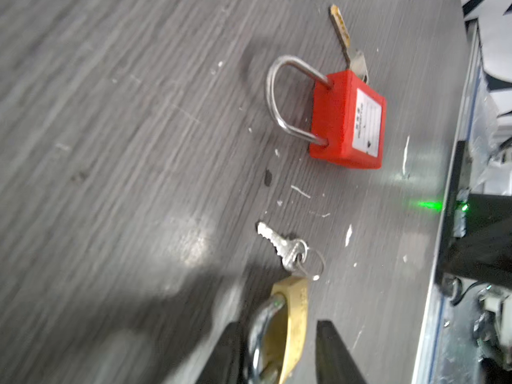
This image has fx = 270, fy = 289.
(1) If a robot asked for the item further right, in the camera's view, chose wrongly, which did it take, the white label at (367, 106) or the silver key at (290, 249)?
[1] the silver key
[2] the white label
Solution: [1] the silver key
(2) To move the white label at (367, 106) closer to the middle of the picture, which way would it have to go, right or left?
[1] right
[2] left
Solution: [2] left
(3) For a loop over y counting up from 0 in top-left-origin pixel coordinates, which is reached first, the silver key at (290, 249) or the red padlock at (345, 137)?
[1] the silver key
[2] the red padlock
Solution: [2] the red padlock
